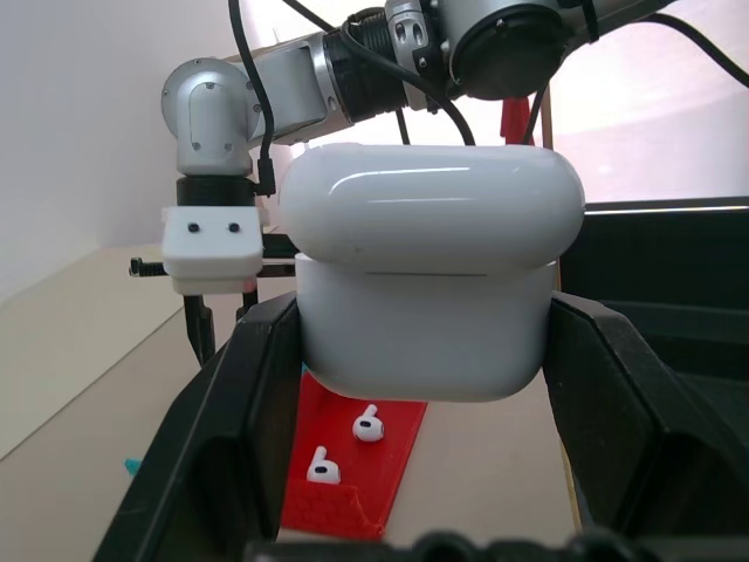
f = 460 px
Input: Work out how far the earbud at pixel [368, 426] is from the camera's viewpoint. I need it in millimetres. Roughly is fine.
Output: About 257 millimetres.
Input: Tell me the width of the earbud at pixel [368, 426] in the real world. I need it in millimetres. Roughly is fine.
Output: About 16 millimetres.
